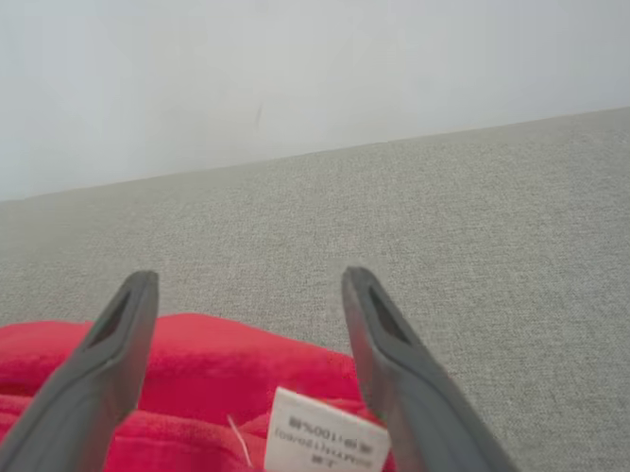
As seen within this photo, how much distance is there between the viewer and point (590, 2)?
1.614 feet

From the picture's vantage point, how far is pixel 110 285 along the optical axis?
0.273m

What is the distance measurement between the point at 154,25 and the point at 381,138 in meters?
0.291

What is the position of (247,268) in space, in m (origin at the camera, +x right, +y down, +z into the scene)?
(-0.039, 0.019, 0.267)

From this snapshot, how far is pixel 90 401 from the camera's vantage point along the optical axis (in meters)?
0.069

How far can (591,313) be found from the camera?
204 millimetres

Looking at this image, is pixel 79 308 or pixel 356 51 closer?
pixel 79 308

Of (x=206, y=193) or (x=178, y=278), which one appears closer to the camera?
(x=178, y=278)

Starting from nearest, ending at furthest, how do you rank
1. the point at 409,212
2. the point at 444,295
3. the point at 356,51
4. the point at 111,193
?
the point at 444,295 < the point at 409,212 < the point at 111,193 < the point at 356,51

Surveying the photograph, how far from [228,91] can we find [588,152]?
1.257 feet

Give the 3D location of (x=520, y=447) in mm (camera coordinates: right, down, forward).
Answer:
(71, 73, 160)

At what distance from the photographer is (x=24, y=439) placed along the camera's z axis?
0.059 m

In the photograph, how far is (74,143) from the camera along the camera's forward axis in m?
0.600

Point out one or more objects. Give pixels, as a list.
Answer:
- white label [326, 443]

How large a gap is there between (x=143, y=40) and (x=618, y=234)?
0.504m

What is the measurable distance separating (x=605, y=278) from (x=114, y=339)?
0.718ft

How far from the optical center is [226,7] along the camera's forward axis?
509 mm

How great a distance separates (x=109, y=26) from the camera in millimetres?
523
